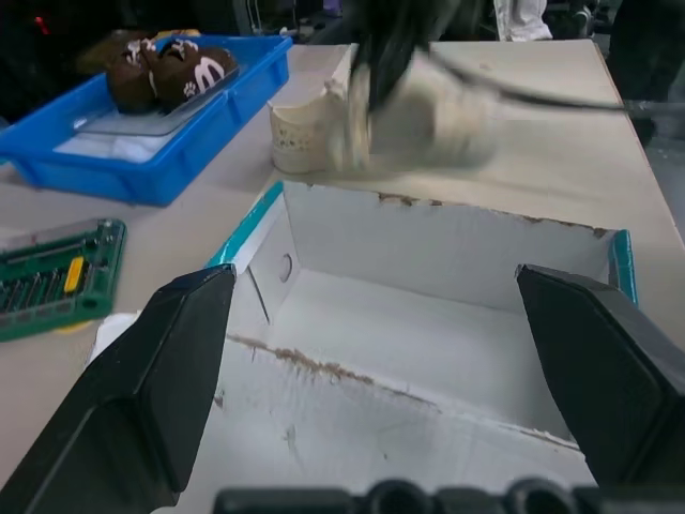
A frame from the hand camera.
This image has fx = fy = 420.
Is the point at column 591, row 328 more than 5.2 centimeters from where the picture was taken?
yes
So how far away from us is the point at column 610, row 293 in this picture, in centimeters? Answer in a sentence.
In this image, the depth of the point at column 610, row 293 is roughly 7.5 centimeters.
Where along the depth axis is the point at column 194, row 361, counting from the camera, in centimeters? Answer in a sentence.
From the lens, the point at column 194, row 361 is about 7.4 centimeters away.
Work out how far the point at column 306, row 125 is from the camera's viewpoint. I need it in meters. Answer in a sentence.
The point at column 306, row 125 appears at a camera distance of 0.425 meters.
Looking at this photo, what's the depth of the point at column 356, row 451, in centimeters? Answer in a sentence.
Looking through the camera, the point at column 356, row 451 is about 17.2 centimeters away.
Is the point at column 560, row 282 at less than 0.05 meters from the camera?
no
